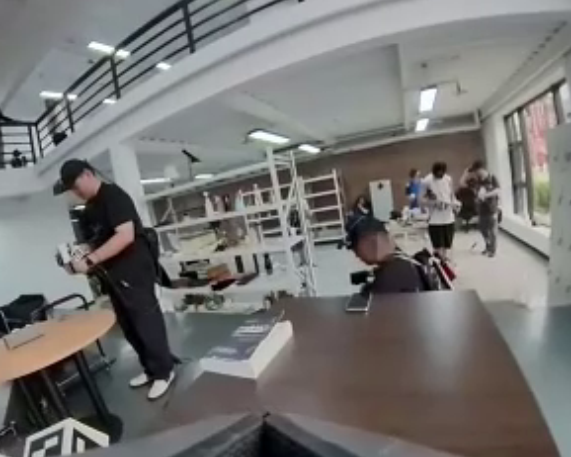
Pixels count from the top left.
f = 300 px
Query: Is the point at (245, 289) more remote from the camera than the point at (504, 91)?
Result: No
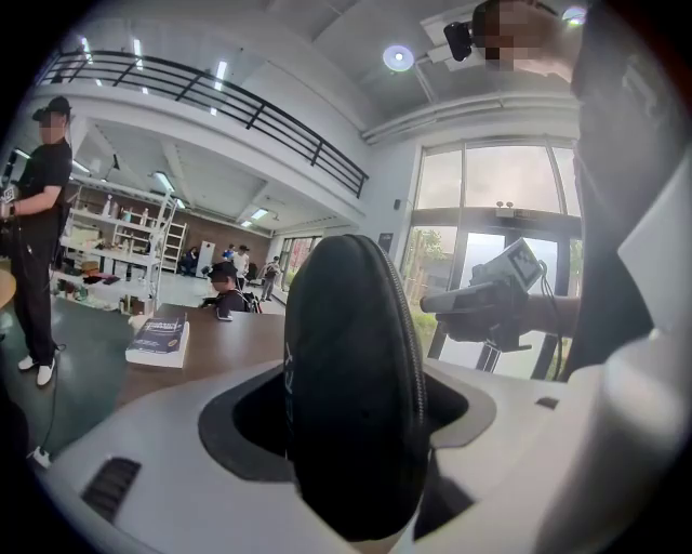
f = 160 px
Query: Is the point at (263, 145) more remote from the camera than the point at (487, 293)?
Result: Yes
